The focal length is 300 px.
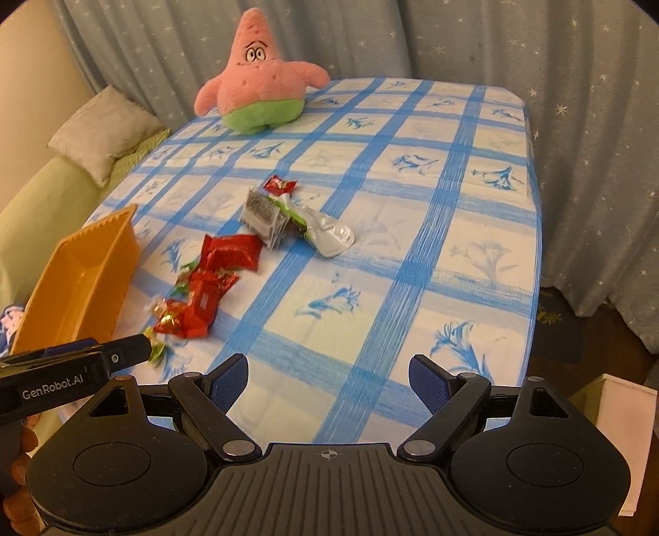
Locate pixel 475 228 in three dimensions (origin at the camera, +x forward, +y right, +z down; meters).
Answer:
(0.277, 0.145, -0.056)

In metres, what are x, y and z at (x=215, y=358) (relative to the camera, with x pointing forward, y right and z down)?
(0.257, -0.102, 0.065)

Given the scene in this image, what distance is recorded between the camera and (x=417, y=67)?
592 millimetres

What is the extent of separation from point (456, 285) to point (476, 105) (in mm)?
412

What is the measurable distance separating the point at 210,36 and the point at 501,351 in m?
1.098

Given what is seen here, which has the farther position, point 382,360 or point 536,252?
point 536,252

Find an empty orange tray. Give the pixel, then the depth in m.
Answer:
(79, 280), 0.396 m

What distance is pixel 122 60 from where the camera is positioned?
861mm

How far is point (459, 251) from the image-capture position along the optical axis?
266 millimetres

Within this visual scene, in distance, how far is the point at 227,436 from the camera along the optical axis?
0.060 m

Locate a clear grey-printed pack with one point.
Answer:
(261, 214)

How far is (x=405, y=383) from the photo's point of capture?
0.208m

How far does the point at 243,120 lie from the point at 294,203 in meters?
0.254

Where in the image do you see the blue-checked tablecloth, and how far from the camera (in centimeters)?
(432,247), 27.7 centimeters

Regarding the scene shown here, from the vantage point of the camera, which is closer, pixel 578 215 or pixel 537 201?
pixel 537 201

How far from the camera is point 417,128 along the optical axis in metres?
0.414

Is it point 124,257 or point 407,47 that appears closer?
point 124,257

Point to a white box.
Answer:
(618,432)

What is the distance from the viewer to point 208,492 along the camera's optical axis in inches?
1.67

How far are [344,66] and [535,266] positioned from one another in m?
0.738

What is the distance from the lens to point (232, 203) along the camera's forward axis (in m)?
0.400

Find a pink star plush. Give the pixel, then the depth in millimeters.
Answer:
(260, 87), 428 millimeters
